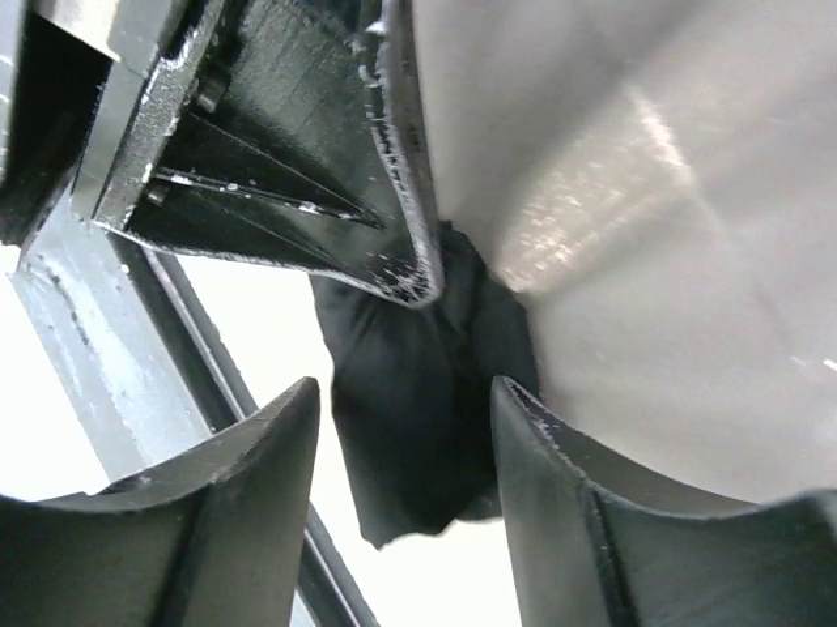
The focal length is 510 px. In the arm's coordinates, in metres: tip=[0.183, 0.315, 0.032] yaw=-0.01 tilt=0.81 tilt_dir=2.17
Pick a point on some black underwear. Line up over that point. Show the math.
Black underwear: at (419, 418)
Going straight down, the gripper lands at: (405, 387)
Error right in the image ≈ 0.010 m
Error up in the image ≈ -0.003 m
Image right, in the arm's axes = (cos(yaw), sin(yaw)) = (cos(-0.01), sin(-0.01)) = (1.000, -0.010)
Image up, in the arm's axes = (-sin(yaw), cos(yaw)) = (0.010, 1.000)
Move = error right × image right + error up × image up = 0.010 × (1.000, -0.010) + (-0.003) × (0.010, 1.000) = (0.010, -0.003) m
New position = tip + move = (0.183, 0.315) + (0.010, -0.003) = (0.193, 0.312) m
Distance to move = √(0.010² + (-0.003)²) = 0.010 m
Lined up to begin with (within 0.02 m)? 0.010 < 0.02, so yes
